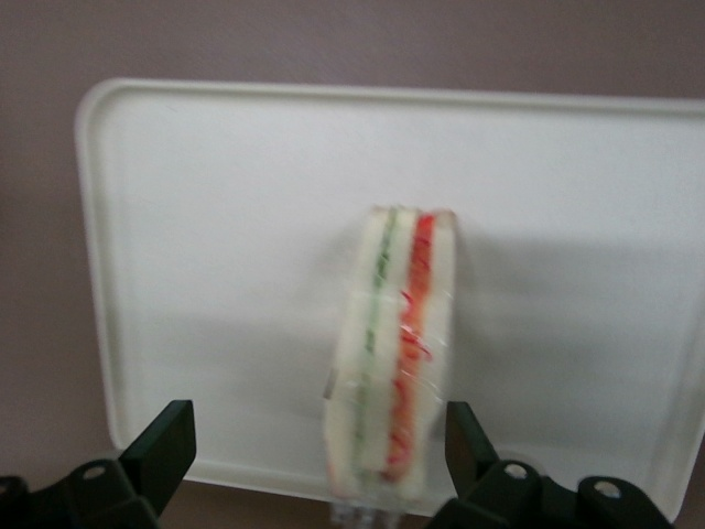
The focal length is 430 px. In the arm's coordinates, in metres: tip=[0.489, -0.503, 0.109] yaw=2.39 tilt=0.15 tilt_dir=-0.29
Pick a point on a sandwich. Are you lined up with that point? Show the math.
Sandwich: pixel (394, 353)
Where the gripper would land: (334, 377)
Error right in the image ≈ 0.026 m
Error up in the image ≈ 0.010 m
Image right, in the arm's axes = (cos(yaw), sin(yaw)) = (cos(2.39), sin(2.39)) = (-0.731, 0.683)
Image up, in the arm's axes = (-sin(yaw), cos(yaw)) = (-0.683, -0.731)
Move = error right × image right + error up × image up = 0.026 × (-0.731, 0.683) + 0.010 × (-0.683, -0.731) = (-0.026, 0.010) m
Goal = tip + move = (0.489, -0.503) + (-0.026, 0.010) = (0.463, -0.493) m
Length of the move = √((-0.026)² + 0.010²) = 0.028 m
Lined up (within 0.02 m)? 0.028 ≥ 0.02, so no
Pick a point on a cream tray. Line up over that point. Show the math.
Cream tray: pixel (220, 220)
Where the gripper would land: (334, 377)
Error right in the image ≈ -0.084 m
Error up in the image ≈ 0.059 m
Image right, in the arm's axes = (cos(yaw), sin(yaw)) = (cos(2.39), sin(2.39)) = (-0.731, 0.683)
Image up, in the arm's axes = (-sin(yaw), cos(yaw)) = (-0.683, -0.731)
Move = error right × image right + error up × image up = -0.084 × (-0.731, 0.683) + 0.059 × (-0.683, -0.731) = (0.021, -0.101) m
Goal = tip + move = (0.489, -0.503) + (0.021, -0.101) = (0.510, -0.604) m
Length of the move = √(0.021² + (-0.101)²) = 0.103 m
Already lined up (within 0.02 m)? 0.103 ≥ 0.02, so no
